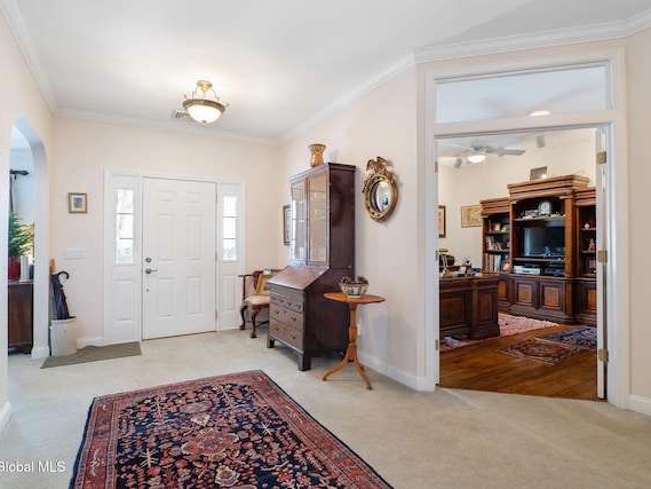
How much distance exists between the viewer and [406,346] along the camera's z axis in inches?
127

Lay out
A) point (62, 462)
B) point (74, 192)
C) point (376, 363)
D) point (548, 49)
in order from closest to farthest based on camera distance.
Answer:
point (62, 462) → point (548, 49) → point (376, 363) → point (74, 192)

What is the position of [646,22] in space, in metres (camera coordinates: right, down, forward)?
(2.24, -1.55, 2.61)

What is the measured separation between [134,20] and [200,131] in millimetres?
2366

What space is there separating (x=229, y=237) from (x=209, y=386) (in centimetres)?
251

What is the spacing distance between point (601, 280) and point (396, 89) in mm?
2306

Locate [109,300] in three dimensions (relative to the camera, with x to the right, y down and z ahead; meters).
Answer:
(-2.66, 0.69, 4.38)

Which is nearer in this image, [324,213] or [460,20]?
[460,20]

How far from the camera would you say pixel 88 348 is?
13.7 ft

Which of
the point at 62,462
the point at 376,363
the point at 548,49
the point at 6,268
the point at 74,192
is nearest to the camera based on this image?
the point at 62,462

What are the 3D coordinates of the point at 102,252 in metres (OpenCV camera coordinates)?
(-2.72, 0.10, 4.34)

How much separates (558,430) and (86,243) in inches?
194

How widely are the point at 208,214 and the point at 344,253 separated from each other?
2.27 meters

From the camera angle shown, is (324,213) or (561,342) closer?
(324,213)

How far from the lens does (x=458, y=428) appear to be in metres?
2.43

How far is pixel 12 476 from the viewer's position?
1.86m

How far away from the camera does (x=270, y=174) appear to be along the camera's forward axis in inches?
218

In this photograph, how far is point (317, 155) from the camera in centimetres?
411

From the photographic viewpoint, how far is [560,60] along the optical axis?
2.85 meters

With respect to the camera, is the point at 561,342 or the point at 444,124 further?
the point at 561,342

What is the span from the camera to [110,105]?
4.13 m

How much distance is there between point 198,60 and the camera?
3.17 metres

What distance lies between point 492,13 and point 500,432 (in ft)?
9.33
